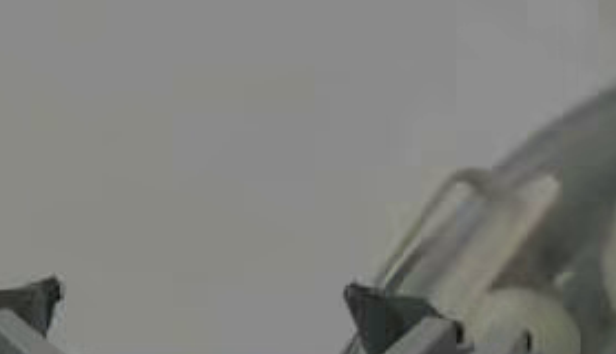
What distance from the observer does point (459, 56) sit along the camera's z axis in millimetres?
690

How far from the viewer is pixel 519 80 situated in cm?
70.1

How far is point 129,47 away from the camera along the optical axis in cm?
63.8

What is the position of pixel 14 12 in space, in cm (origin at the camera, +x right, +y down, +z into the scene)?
(-26.5, -14.9, 61.9)

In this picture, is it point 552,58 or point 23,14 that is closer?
point 23,14

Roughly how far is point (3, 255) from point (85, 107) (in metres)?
0.149

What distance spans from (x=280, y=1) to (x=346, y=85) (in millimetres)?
97

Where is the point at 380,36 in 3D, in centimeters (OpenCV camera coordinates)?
(6.3, -12.8, 67.4)

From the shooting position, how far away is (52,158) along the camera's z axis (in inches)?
24.43

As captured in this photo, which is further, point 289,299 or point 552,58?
point 552,58

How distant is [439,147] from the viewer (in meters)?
0.682

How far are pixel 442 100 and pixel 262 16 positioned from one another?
178mm

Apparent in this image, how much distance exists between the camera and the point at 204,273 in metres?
0.646

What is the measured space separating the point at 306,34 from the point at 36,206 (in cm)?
28.6

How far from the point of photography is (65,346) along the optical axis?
0.616 m

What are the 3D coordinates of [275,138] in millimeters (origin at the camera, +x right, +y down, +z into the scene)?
(-31, -35, 663)

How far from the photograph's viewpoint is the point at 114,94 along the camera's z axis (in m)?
0.634

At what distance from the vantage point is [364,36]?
2.203ft

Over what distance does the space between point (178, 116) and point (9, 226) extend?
17.8cm

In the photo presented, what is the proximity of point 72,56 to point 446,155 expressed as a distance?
34.8cm
